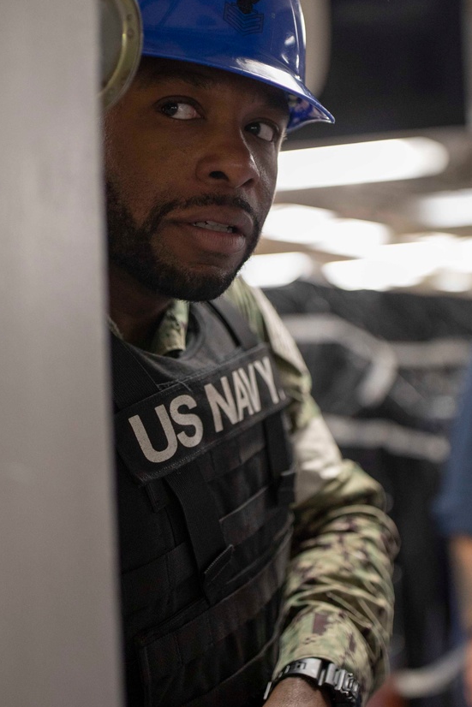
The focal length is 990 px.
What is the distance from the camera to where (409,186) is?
4.63m

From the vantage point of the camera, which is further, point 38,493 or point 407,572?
point 407,572

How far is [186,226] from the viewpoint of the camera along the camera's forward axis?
52 cm

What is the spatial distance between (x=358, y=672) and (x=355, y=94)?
199 centimetres

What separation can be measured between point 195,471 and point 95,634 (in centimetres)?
20

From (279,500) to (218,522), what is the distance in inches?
3.5

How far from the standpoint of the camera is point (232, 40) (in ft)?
1.76

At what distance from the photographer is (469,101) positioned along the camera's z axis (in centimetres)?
285

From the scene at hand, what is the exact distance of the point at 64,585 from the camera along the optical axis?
37cm

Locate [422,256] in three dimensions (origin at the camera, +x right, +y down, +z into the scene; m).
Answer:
(0.83, -0.43, 4.36)

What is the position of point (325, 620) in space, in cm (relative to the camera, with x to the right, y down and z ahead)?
(6, 17, 64)

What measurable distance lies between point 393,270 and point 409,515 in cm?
334

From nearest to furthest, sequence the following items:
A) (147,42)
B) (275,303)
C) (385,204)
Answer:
(147,42) → (275,303) → (385,204)

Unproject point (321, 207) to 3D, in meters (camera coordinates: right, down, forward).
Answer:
(0.31, -0.52, 3.52)

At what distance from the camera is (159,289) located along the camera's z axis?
0.55m

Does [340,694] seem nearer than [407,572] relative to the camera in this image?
Yes

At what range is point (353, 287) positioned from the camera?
209cm

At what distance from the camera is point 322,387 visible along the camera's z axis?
1704 mm

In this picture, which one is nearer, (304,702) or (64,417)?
(64,417)

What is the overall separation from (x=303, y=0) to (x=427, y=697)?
134 centimetres

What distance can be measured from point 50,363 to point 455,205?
459cm

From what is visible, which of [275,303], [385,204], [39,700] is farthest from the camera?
[385,204]

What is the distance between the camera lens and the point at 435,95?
2.52 metres
